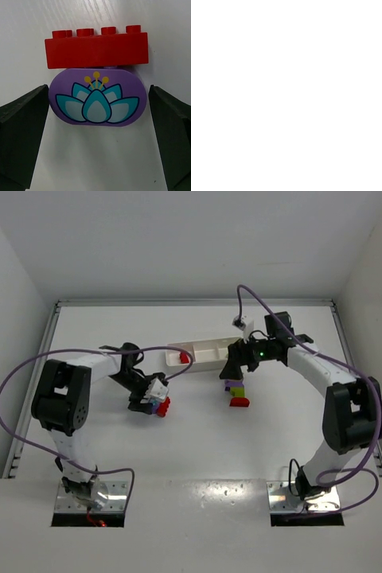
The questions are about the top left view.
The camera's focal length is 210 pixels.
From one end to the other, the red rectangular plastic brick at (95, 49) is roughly 6.3 cm.
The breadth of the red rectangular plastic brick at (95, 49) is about 2.0 cm.
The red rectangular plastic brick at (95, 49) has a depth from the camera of 12.7 cm.
